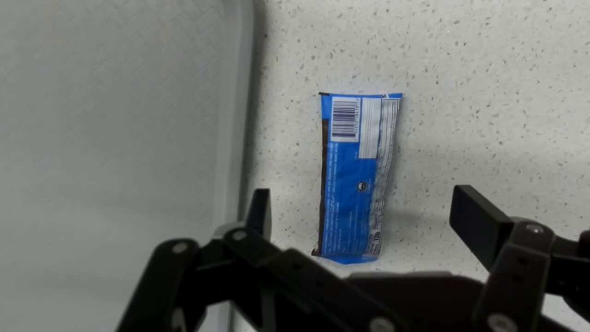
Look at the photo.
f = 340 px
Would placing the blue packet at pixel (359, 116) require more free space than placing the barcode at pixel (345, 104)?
Yes.
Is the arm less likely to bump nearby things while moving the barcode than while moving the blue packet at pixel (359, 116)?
Yes.
